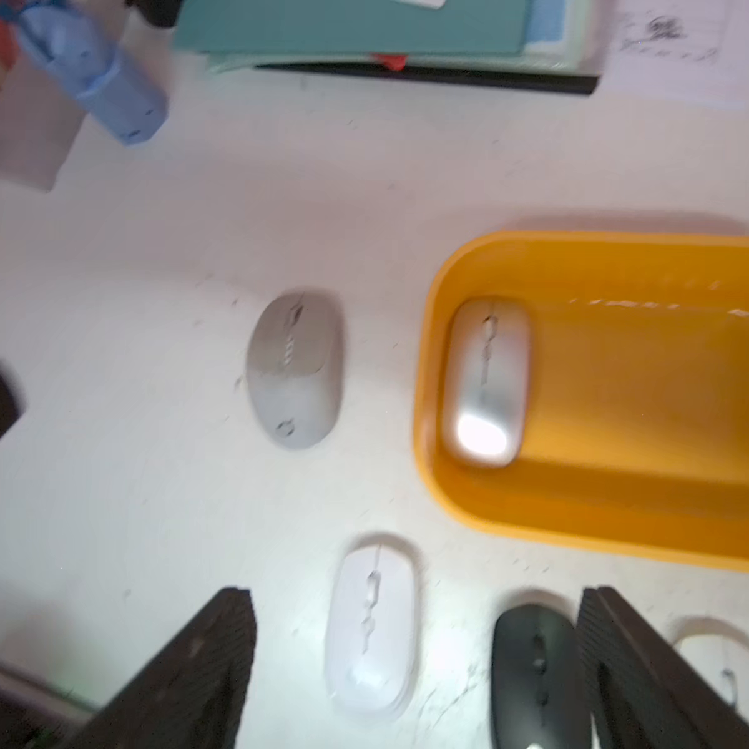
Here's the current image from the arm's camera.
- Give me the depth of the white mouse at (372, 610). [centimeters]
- approx. 28 cm
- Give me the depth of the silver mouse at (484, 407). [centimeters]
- approx. 28 cm
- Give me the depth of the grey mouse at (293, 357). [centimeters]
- approx. 29 cm
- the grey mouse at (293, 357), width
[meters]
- approx. 0.07 m
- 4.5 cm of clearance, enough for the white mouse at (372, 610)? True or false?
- false
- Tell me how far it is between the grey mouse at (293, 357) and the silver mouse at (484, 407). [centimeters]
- approx. 14 cm
